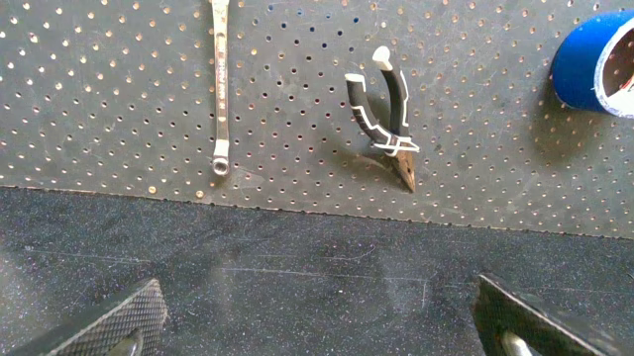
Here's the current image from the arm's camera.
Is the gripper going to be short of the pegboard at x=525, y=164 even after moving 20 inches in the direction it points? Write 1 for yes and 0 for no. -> 0
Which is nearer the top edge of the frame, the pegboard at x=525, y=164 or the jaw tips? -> the pegboard at x=525, y=164
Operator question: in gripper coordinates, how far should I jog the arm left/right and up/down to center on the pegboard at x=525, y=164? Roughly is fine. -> right 9 inches; down 3 inches
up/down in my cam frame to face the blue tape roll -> up
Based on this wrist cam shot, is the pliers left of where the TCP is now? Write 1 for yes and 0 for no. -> 0
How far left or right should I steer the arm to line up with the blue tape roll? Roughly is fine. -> right 9 inches
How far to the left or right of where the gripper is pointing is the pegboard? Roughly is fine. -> right 9 inches
